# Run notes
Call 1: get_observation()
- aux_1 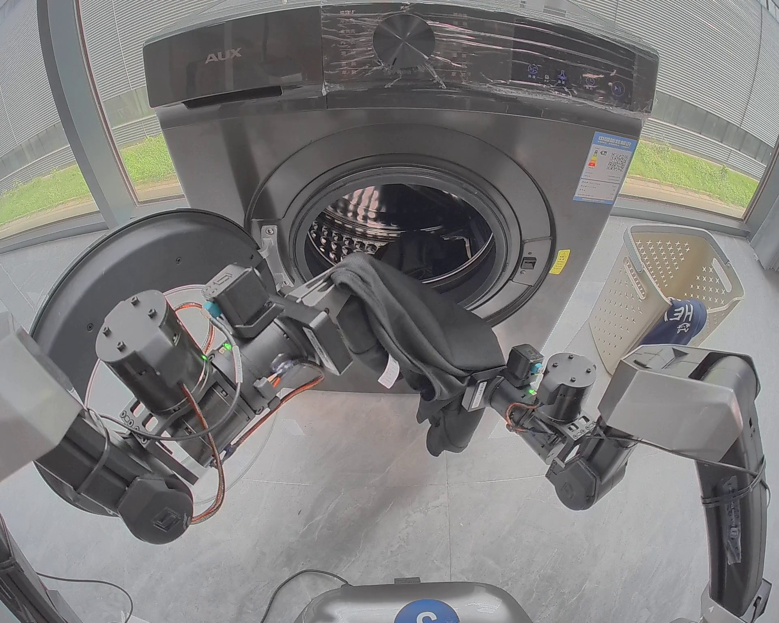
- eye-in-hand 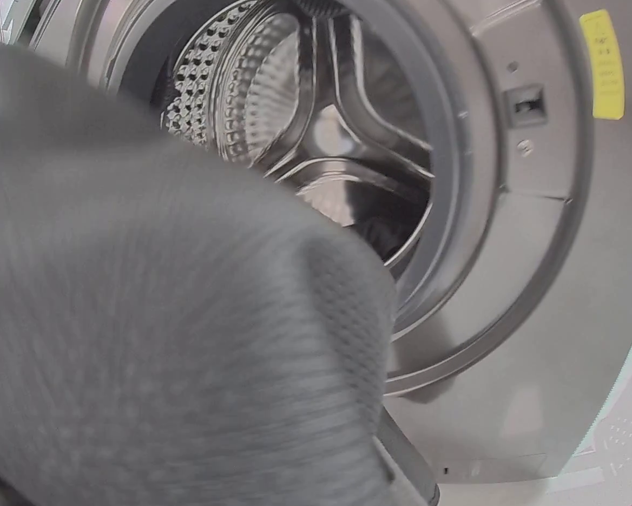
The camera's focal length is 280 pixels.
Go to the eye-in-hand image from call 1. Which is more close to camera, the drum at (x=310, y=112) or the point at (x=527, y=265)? The point at (x=527, y=265) is closer to the camera.
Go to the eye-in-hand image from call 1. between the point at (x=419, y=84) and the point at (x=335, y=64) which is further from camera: It's the point at (x=335, y=64).
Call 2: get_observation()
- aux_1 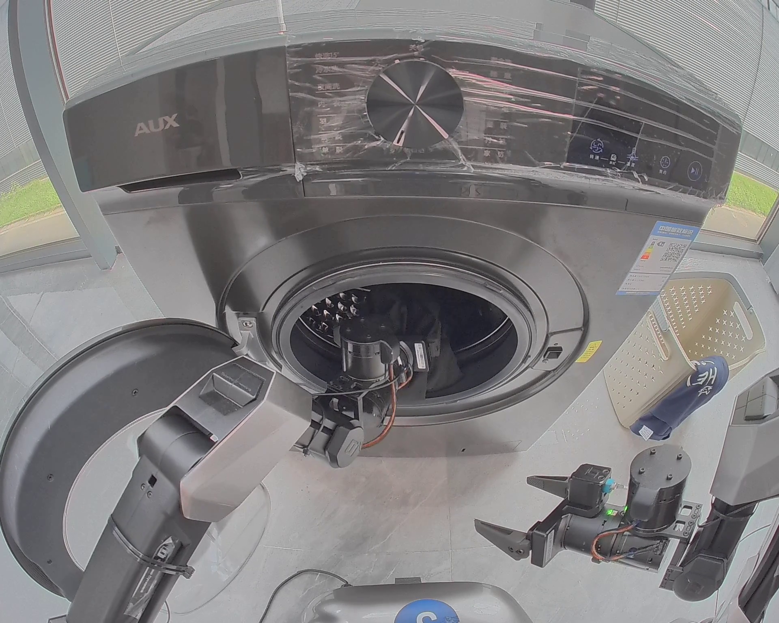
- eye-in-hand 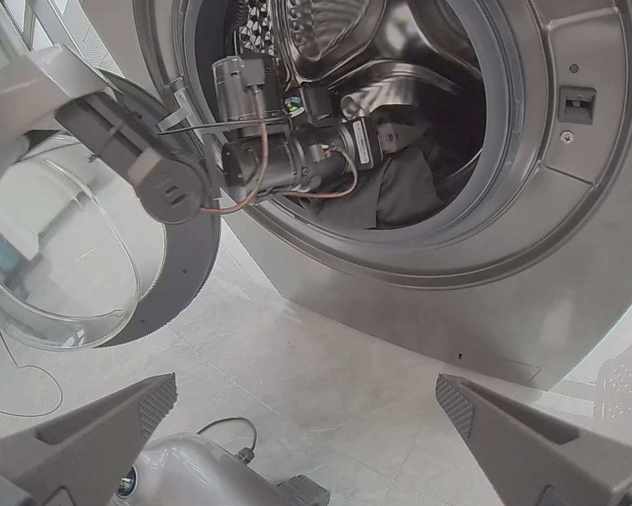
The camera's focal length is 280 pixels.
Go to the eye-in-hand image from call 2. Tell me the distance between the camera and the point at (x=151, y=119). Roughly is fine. The camera is 11 inches from the point at (x=151, y=119).
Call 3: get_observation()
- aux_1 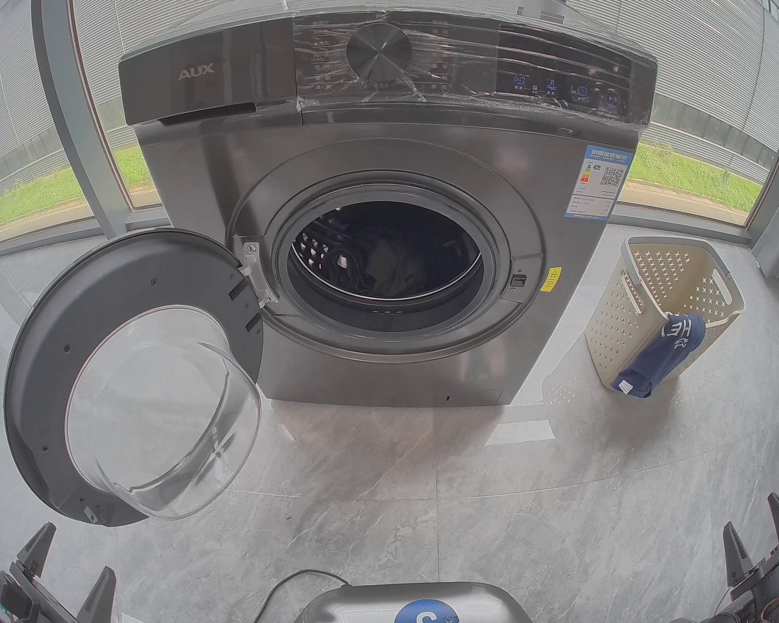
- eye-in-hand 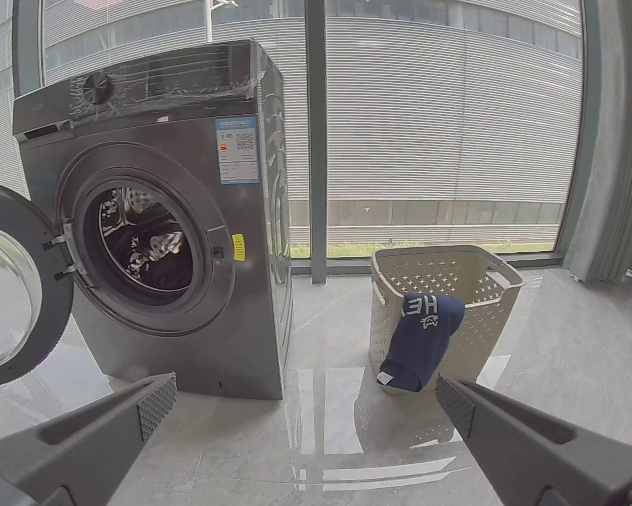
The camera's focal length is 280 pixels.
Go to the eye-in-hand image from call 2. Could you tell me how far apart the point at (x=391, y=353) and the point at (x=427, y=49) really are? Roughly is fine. My estimate is 21 inches.
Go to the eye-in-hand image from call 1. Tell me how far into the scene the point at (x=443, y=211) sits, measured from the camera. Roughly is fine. Roughly 6 inches from the viewpoint.
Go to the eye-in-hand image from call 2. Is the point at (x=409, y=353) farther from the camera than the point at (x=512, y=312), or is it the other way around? The point at (x=409, y=353) is more distant.
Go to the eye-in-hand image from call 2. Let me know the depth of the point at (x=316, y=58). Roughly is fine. Estimated at 18 inches.
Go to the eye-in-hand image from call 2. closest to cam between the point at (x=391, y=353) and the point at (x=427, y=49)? The point at (x=427, y=49), it seems.
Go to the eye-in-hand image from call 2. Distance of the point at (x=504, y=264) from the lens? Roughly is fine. 9 inches.
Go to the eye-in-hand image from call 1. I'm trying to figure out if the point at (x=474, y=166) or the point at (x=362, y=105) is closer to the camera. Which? Closer: the point at (x=474, y=166)
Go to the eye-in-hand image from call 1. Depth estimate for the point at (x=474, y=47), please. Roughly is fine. Around 4 inches.
